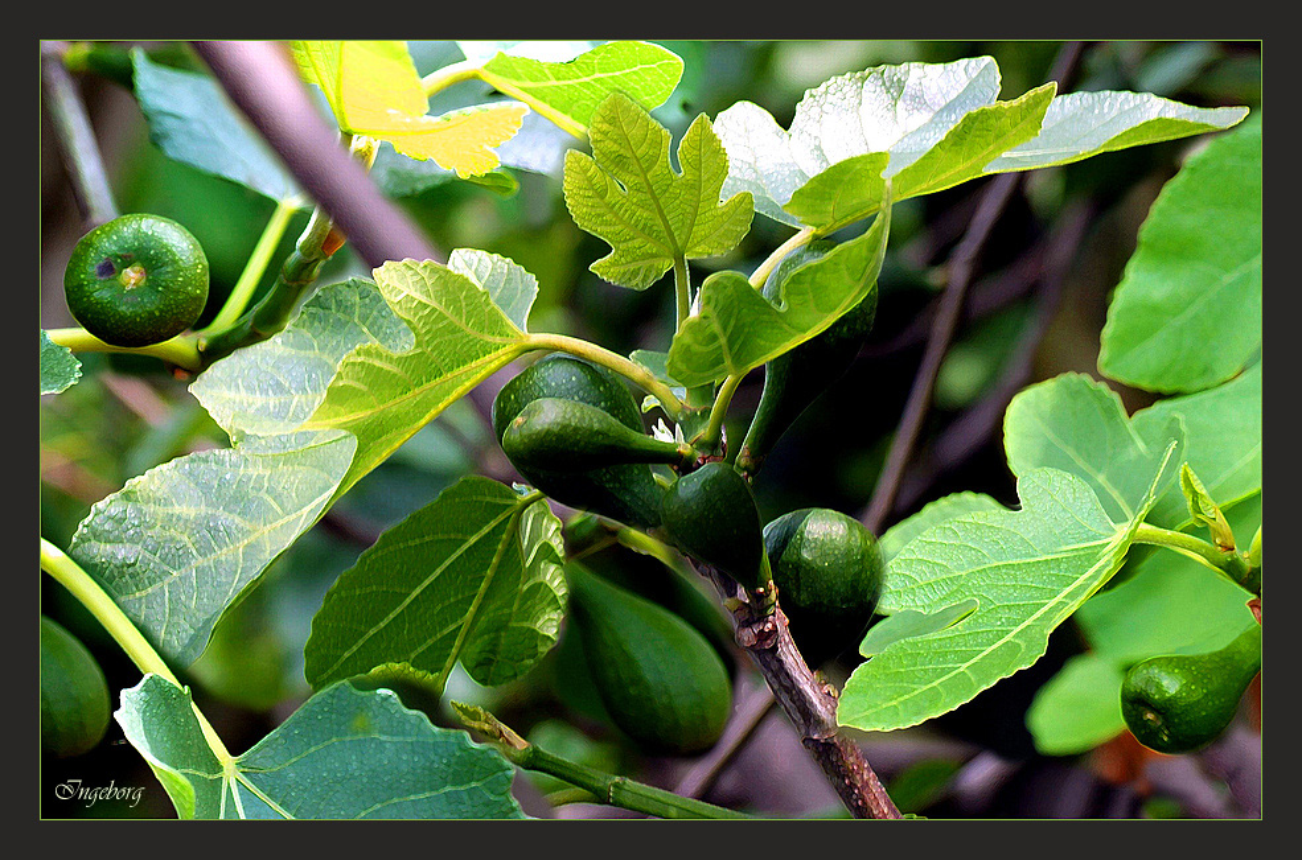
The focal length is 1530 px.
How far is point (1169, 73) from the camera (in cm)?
49.7
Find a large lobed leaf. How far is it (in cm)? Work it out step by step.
Location: (928, 136)
Endpoints: (730, 156), (1245, 108)
Span in pixels = sqrt((1245 - 730)**2 + (156 - 108)**2) = 517 px
True span ~ 12.7 cm
Depth = focal length * true span / span in pixels = 1530 * 12.7 / 517 = 37.6 cm
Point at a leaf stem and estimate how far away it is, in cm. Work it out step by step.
Location: (590, 776)
Endpoints: (452, 707), (746, 818)
Span in pixels = sqrt((746 - 452)**2 + (818 - 707)**2) = 314 px
True span ~ 7.8 cm
Depth = focal length * true span / span in pixels = 1530 * 7.8 / 314 = 38.0 cm
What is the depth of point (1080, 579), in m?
0.345
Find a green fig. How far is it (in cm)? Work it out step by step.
Location: (649, 667)
Endpoints: (567, 567), (713, 744)
Span in pixels = sqrt((713 - 567)**2 + (744 - 567)**2) = 229 px
True span ~ 6.2 cm
Depth = focal length * true span / span in pixels = 1530 * 6.2 / 229 = 41.4 cm
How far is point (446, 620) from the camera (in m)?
0.393
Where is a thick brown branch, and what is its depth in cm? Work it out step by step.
Location: (947, 328)
Endpoints: (867, 526), (1070, 42)
Span in pixels = sqrt((1070 - 867)**2 + (526 - 42)**2) = 525 px
True span ~ 18.2 cm
Depth = focal length * true span / span in pixels = 1530 * 18.2 / 525 = 53.0 cm
